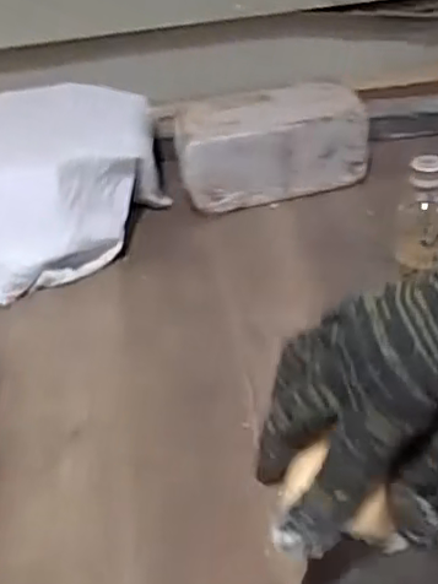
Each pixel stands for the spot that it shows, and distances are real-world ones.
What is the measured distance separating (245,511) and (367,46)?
88.3 cm

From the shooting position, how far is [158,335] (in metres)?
0.722

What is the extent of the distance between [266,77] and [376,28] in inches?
8.25

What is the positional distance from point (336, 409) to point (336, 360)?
0.020m

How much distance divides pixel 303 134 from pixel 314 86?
0.268 feet

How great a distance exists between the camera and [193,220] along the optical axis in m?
0.938

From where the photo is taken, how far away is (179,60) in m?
1.253

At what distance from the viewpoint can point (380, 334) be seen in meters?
0.261

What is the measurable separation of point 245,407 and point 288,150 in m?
0.388

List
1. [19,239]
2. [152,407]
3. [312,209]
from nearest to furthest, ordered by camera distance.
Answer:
1. [152,407]
2. [19,239]
3. [312,209]

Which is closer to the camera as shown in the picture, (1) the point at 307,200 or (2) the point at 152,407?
(2) the point at 152,407

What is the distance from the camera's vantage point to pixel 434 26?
1.208 metres

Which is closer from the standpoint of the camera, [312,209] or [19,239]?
[19,239]

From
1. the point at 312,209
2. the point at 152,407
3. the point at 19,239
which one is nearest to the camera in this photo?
the point at 152,407

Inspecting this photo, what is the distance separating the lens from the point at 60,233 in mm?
867

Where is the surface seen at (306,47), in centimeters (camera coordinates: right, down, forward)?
(15.1, -39.7, 124.8)

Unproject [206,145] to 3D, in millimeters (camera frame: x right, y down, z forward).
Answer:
(-9, -169, 901)

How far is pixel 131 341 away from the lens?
2.358 ft

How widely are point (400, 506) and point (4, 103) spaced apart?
2.734 ft

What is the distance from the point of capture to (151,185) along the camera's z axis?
36.96 inches

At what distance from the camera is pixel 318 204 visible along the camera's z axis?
948 millimetres

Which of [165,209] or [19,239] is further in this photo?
[165,209]

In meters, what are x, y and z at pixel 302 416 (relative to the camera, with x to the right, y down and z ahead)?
(0.035, 0.052, 0.292)
